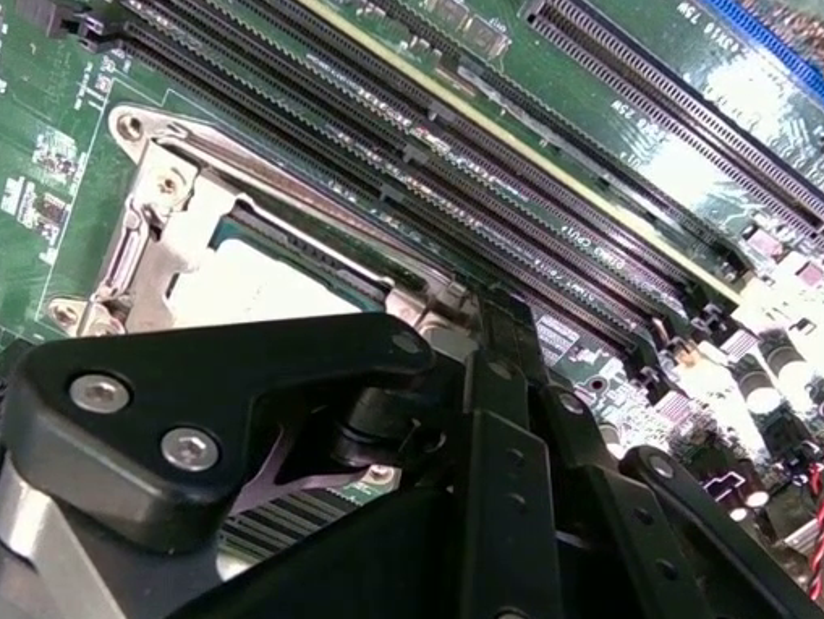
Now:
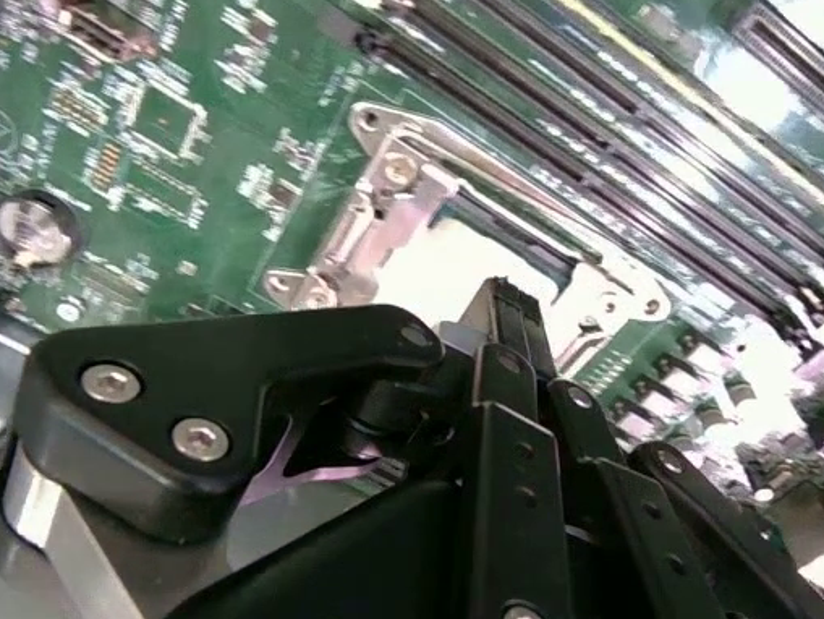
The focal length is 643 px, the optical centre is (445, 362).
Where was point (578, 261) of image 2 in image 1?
[391, 288]
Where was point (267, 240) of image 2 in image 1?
[45, 264]
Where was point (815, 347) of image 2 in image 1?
[665, 387]
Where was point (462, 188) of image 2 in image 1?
[244, 204]
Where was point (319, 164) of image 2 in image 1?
[85, 176]
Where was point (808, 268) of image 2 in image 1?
[657, 295]
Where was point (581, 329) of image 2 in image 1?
hidden
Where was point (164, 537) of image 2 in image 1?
on the gripper
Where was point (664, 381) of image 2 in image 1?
hidden
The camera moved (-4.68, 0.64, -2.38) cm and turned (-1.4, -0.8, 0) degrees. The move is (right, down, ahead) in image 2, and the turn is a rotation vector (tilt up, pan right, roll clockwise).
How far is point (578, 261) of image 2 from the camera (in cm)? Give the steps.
In image 1: (391, 288)
Lens distortion: small
Corrected for the turn = (391, 288) rotated by (1.4, 0.8, 0) degrees = (400, 272)
Shift in x = 400 - 578 = -178 px
Pixels from centre = 400 - 445 = -45 px
Depth = (focal length * move right - pixels from centre * move ahead) / shift = (643 * (-4.68) - (-45) * (-2.38)) / (-178) = (-3009.24 - 107.1) / (-178) = -3116.34 / (-178) = 17.5 cm
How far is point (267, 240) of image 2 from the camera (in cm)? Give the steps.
In image 1: (45, 264)
Lens distortion: small
Corrected for the turn = (45, 264) rotated by (1.4, 0.8, 0) degrees = (56, 249)
Shift in x = 56 - 267 = -211 px
Pixels from centre = 56 - 445 = -389 px
Depth = (focal length * move right - pixels from centre * move ahead) / shift = (643 * (-4.68) - (-389) * (-2.38)) / (-211) = (-3009.24 - 925.82) / (-211) = -3935.06 / (-211) = 18.6 cm
